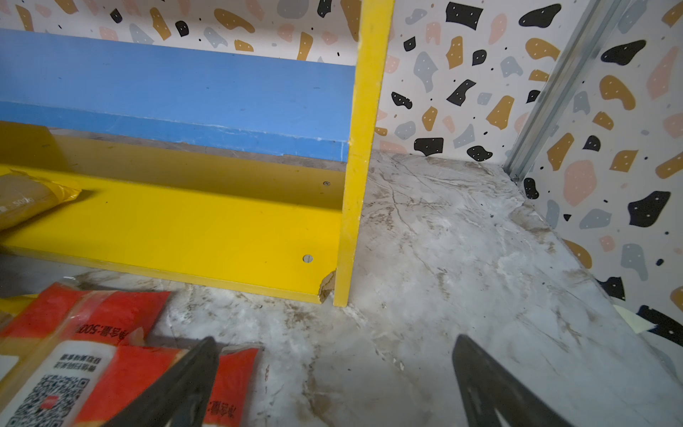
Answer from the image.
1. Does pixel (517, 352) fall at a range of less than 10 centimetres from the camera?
No.
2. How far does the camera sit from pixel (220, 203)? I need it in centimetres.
I'd say 28.4 centimetres.
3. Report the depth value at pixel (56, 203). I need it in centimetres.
The camera is 25.4 centimetres from pixel (56, 203).
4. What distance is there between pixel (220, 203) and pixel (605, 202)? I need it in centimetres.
I get 49.5 centimetres.
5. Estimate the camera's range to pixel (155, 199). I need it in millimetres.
Somewhere near 282 millimetres.
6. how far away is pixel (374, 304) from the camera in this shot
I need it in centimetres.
Somewhere near 21.5 centimetres.
